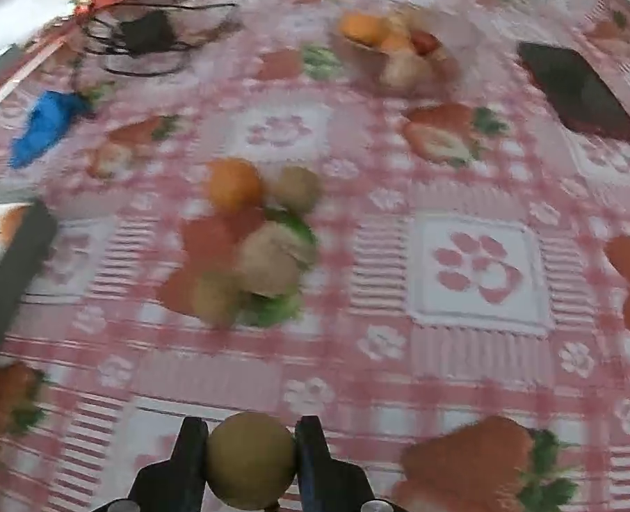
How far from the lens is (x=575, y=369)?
0.169 metres

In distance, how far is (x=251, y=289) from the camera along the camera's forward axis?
0.658 ft

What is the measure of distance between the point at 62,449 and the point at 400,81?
32.2 centimetres

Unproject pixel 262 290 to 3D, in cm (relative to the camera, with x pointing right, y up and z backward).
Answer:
(-2.5, -1.6, -20.1)

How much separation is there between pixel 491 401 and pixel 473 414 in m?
0.010

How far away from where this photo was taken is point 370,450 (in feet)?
0.515

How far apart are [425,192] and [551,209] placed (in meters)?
0.080

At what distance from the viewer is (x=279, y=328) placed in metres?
0.199

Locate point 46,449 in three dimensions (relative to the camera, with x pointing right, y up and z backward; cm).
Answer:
(-13.2, -9.3, -16.5)

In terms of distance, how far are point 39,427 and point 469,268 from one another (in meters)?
0.236

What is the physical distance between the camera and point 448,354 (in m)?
0.181

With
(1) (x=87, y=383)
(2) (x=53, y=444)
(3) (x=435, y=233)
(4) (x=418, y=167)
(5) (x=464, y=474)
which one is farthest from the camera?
(4) (x=418, y=167)

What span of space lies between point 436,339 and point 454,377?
20 mm

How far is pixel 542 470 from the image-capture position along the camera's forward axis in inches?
5.60

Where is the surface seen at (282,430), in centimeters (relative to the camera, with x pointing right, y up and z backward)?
(-0.8, -4.5, -10.4)

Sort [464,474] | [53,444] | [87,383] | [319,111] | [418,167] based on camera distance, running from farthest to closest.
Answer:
1. [319,111]
2. [418,167]
3. [87,383]
4. [53,444]
5. [464,474]

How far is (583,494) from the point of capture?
5.20 inches

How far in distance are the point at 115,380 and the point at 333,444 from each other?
0.365 feet

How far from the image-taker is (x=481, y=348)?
18.1 centimetres

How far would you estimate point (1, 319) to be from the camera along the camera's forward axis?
213 millimetres

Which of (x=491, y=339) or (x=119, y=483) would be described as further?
(x=491, y=339)

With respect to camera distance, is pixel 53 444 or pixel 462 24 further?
pixel 462 24

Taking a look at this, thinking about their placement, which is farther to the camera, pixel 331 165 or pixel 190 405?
pixel 331 165
